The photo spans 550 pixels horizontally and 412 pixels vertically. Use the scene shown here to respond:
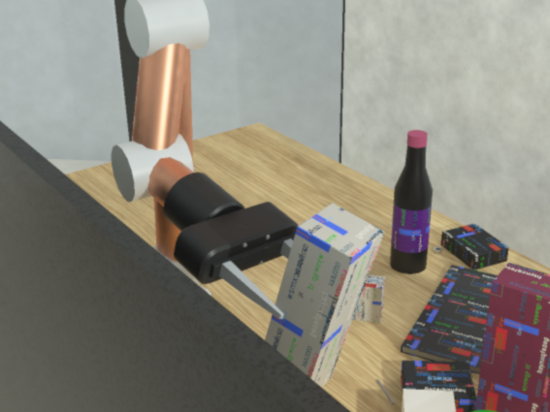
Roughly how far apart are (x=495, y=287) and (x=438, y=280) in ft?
1.262

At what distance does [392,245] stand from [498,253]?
0.176 metres

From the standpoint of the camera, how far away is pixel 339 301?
785 mm

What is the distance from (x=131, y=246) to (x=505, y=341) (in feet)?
1.603

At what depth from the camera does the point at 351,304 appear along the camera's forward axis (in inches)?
32.69

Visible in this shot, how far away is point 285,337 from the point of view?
835 millimetres

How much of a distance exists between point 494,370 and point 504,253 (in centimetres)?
41.3

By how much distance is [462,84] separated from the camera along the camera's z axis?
171.7cm

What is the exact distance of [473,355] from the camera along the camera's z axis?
109.0 centimetres

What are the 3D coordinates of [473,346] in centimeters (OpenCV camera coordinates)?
(27.4, 19.4, 110.7)

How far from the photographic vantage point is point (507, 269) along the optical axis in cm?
92.2

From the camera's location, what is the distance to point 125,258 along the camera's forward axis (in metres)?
0.627

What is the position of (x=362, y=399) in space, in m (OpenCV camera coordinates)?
(0.112, 0.248, 1.030)

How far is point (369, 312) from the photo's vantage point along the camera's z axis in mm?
1176

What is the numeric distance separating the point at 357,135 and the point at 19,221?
1.308 meters

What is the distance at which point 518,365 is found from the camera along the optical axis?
92.0 centimetres

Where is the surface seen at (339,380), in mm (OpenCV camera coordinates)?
(85, 231, 1065)
